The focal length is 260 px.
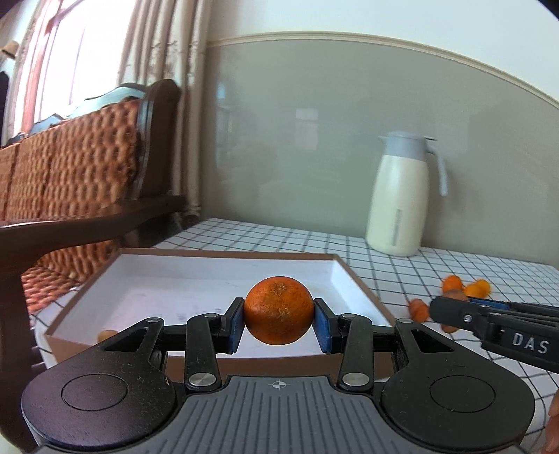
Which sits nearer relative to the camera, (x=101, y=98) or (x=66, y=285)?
(x=66, y=285)

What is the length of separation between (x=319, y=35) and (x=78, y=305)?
80.4 centimetres

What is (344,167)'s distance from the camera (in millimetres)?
650

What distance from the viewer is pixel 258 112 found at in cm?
66.3

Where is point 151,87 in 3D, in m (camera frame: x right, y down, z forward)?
(-0.344, -0.412, 0.549)

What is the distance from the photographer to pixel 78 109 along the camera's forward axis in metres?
0.655

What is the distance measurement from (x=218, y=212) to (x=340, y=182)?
1.202ft

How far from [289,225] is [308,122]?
0.288m

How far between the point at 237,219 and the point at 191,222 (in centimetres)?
13.9

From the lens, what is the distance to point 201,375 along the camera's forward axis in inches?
2.44

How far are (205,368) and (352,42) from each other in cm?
79.0

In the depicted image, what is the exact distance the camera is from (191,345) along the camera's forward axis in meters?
0.077

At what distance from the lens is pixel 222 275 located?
0.375 meters

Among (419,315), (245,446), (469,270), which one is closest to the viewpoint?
(245,446)

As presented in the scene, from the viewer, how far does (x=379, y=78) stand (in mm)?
561

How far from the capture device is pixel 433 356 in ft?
0.211

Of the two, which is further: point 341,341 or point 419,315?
point 419,315

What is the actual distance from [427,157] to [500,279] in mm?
362

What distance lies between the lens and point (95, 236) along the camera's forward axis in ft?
1.285

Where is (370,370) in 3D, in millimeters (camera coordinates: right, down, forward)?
(25, 36, 64)

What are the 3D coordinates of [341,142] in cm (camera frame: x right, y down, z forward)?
(16.2, -25.7, 63.4)

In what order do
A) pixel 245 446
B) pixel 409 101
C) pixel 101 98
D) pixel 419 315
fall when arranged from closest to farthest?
pixel 245 446
pixel 419 315
pixel 409 101
pixel 101 98

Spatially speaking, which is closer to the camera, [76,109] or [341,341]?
[341,341]
